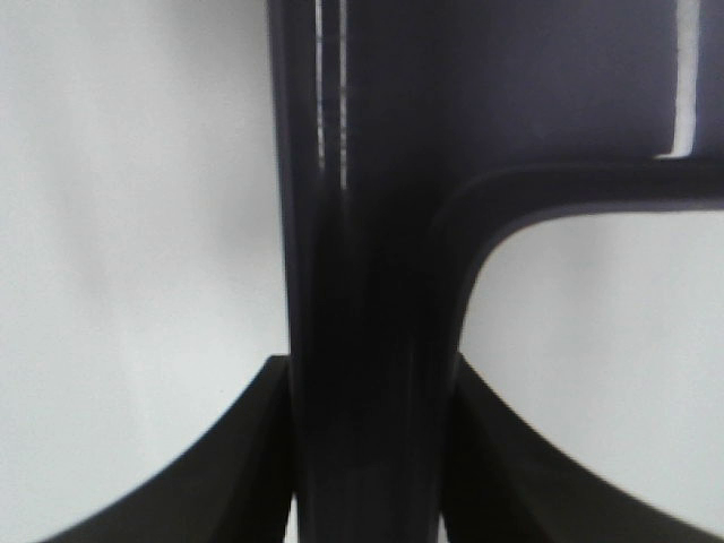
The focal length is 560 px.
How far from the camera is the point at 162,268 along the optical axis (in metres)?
0.198

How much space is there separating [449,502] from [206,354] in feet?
0.426

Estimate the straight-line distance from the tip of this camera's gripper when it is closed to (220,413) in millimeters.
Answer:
117

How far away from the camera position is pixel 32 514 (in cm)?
22.3

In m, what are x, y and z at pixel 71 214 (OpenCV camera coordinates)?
(-0.097, -0.011, 0.189)

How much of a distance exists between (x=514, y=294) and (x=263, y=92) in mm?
117

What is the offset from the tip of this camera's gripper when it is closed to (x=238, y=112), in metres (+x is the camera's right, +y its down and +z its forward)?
(-0.040, -0.076, 0.064)

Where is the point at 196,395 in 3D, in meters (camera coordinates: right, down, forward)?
(-0.063, 0.057, 0.215)

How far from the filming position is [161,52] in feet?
0.580

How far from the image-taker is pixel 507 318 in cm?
21.6

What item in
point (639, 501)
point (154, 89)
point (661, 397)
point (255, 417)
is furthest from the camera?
point (661, 397)

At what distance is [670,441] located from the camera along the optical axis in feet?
0.811

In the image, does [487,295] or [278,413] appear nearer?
[278,413]

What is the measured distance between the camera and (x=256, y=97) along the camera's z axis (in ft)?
0.602

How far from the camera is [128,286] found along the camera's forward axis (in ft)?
0.652

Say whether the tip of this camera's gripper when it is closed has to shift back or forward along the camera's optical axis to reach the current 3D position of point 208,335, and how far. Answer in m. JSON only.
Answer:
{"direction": "forward", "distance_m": 0.087}

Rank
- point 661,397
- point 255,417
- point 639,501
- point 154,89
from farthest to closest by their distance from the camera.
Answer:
point 661,397 > point 154,89 > point 255,417 > point 639,501

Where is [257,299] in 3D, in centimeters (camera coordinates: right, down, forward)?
(-3.8, 1.9, 20.6)

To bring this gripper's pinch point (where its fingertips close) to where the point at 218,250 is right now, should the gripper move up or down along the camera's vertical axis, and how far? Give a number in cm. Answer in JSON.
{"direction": "up", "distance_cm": 3.0}

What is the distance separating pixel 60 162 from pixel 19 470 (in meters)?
0.123

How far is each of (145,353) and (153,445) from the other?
40 millimetres

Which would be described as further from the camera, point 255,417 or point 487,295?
point 487,295

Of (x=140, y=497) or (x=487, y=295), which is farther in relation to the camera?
(x=487, y=295)

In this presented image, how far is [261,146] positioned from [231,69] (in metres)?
0.026

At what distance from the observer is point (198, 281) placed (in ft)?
0.660

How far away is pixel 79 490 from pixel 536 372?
0.188 m

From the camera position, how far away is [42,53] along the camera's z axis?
0.569ft
